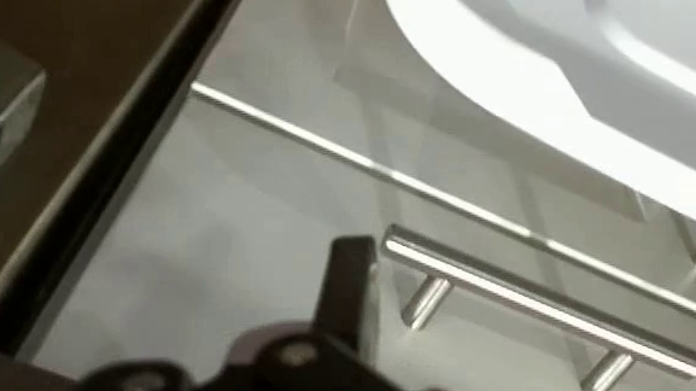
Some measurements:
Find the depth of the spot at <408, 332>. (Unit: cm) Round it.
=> 33 centimetres
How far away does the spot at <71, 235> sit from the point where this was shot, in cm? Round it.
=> 30 centimetres
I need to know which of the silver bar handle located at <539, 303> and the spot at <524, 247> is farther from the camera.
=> the spot at <524, 247>
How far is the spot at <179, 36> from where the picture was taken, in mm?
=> 414 millimetres
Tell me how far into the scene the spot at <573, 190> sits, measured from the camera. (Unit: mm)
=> 461 millimetres
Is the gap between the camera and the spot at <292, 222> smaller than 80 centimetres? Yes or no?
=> yes
